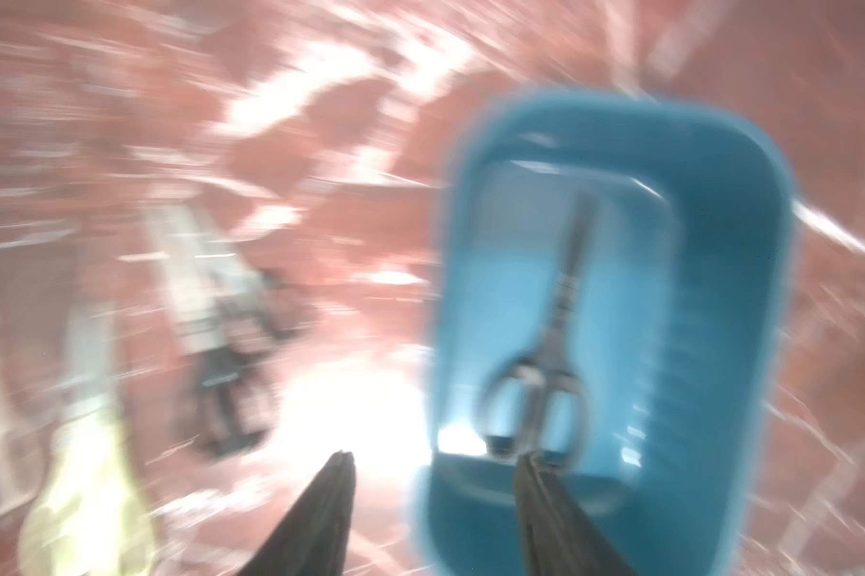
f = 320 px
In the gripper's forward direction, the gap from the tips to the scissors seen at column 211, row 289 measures 0.142 meters.
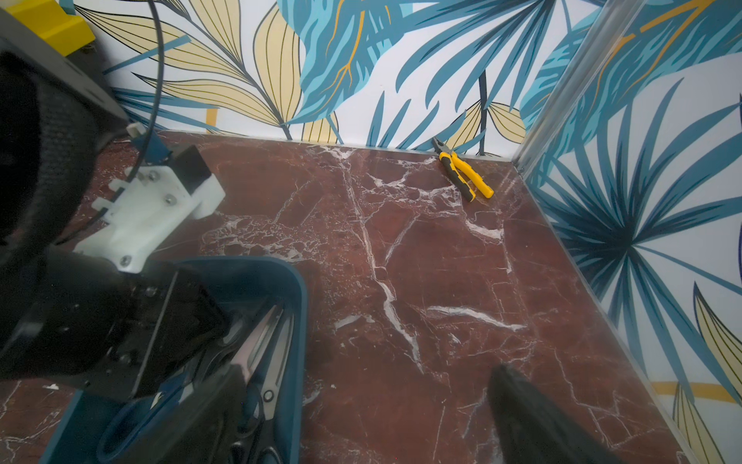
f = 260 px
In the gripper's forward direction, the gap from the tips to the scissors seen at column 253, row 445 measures 0.060 meters.
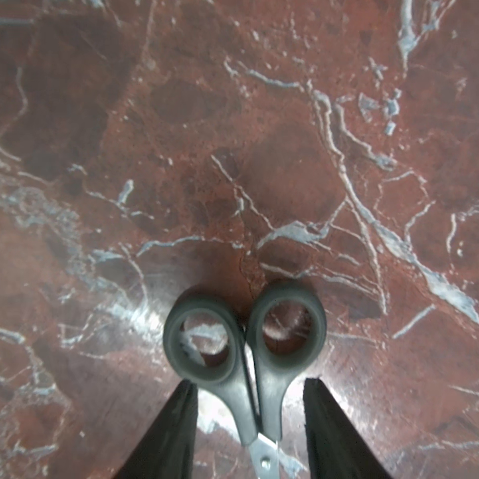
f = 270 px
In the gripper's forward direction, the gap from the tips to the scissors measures 0.009 meters.
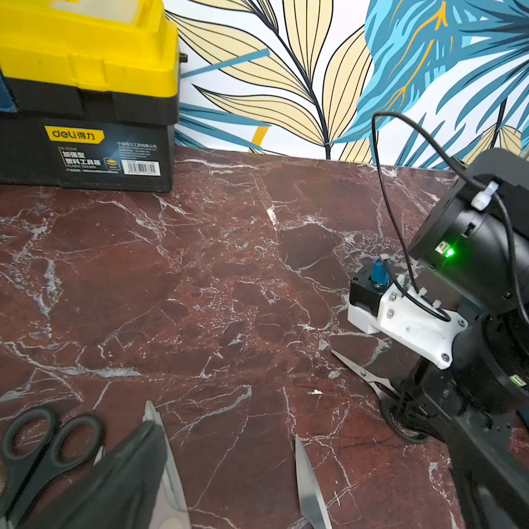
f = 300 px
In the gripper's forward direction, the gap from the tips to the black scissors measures 0.062 meters.
